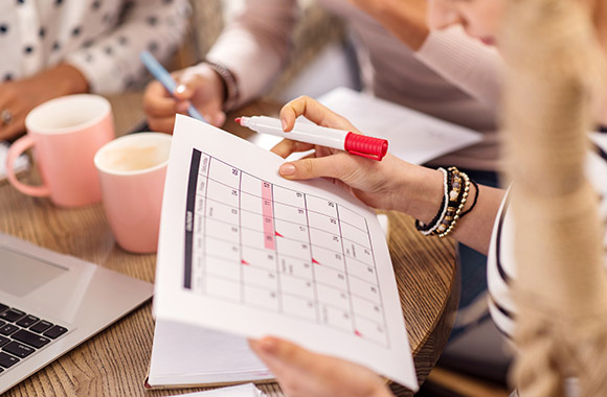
To fit around the red marker pen at 320,136, the fingers should spread 1.5 cm.
Lengthwise, the red marker pen at 320,136 comes in at around 13.0 cm.
